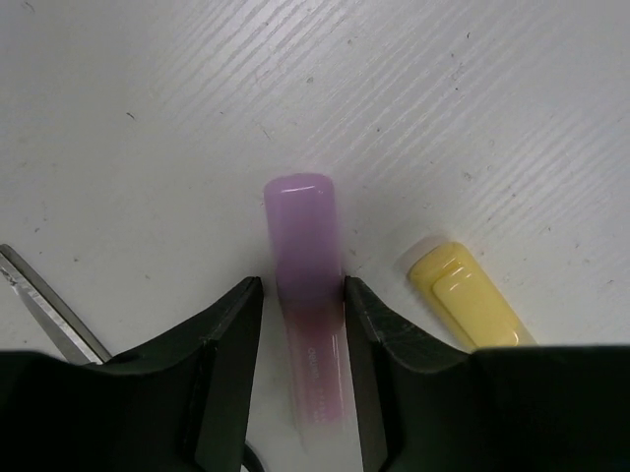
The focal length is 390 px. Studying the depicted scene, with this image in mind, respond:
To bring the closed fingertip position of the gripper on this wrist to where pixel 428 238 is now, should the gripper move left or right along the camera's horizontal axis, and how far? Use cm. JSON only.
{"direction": "right", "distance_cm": 4.7}

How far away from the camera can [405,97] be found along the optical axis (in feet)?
0.424

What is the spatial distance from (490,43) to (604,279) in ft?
0.329

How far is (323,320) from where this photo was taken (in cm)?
14.8

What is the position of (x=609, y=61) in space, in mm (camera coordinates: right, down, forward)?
(97, -60, 127)

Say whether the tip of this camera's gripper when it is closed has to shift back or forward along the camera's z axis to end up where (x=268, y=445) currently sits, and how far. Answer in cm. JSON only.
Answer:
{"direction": "forward", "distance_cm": 2.1}

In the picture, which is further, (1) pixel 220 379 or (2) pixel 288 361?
(2) pixel 288 361

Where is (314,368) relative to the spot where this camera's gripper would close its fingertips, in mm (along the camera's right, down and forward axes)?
(5, 35, 6)

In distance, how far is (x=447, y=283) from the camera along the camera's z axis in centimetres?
13.4

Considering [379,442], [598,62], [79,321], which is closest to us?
[379,442]

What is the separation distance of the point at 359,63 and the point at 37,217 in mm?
128

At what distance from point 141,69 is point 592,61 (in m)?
0.149

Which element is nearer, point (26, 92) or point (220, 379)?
point (220, 379)

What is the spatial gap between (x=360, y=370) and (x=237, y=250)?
6.9 centimetres

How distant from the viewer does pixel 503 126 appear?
132 mm

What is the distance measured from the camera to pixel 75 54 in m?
0.125

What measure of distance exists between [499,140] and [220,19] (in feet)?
0.334

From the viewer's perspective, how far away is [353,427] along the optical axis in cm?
16.6

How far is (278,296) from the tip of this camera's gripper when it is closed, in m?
0.011

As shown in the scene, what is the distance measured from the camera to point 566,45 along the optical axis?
0.410ft

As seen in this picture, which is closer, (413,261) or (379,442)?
(379,442)

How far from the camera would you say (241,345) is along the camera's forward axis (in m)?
0.108

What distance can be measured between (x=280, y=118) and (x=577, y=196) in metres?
0.111

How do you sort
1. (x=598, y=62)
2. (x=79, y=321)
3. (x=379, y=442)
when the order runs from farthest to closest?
(x=79, y=321)
(x=598, y=62)
(x=379, y=442)

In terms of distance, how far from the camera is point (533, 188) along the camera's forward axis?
13.8cm

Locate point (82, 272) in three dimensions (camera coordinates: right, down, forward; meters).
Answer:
(-0.091, 0.012, 0.147)

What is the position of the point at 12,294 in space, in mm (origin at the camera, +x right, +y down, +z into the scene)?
(-119, 21, 149)
